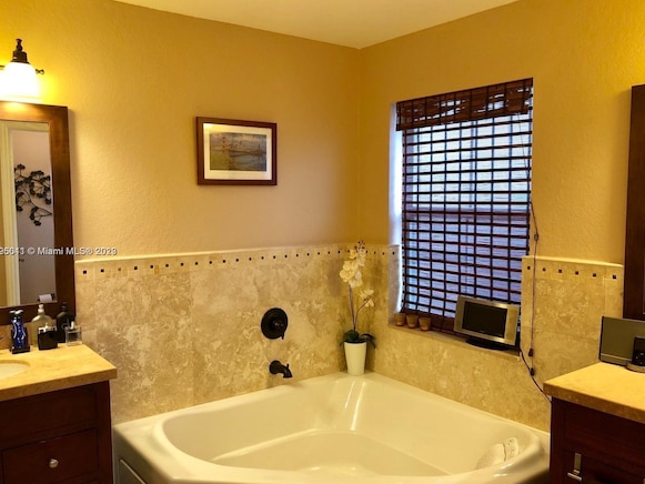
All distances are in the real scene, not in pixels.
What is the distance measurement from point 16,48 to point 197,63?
2.61ft

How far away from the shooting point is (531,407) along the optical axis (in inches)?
103

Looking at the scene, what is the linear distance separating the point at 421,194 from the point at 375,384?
1078mm

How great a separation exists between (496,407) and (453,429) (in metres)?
0.23

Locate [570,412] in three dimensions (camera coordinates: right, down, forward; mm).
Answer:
(814, 560, 1916)

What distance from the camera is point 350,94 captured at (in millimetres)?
3451

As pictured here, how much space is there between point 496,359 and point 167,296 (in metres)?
1.59

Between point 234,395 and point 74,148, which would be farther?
point 234,395

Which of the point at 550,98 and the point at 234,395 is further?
the point at 234,395

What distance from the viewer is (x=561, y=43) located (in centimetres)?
247

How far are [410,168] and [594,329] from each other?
1361 mm

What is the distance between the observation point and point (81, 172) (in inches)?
101

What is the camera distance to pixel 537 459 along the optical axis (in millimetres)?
2267

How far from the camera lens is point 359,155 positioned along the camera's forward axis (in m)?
3.50

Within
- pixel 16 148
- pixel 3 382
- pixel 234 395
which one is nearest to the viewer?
pixel 3 382

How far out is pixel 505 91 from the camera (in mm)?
2721

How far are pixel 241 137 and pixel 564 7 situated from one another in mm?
1590

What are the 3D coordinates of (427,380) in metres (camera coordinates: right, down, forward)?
(0.56, 0.73, 3.10)

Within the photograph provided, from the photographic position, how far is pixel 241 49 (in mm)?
3017

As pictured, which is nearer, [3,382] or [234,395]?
[3,382]

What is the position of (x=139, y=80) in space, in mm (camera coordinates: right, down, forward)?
(-838, -739, 2719)

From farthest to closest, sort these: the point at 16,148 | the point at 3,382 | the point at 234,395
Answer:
the point at 234,395
the point at 16,148
the point at 3,382

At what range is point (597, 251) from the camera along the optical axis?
93.6 inches
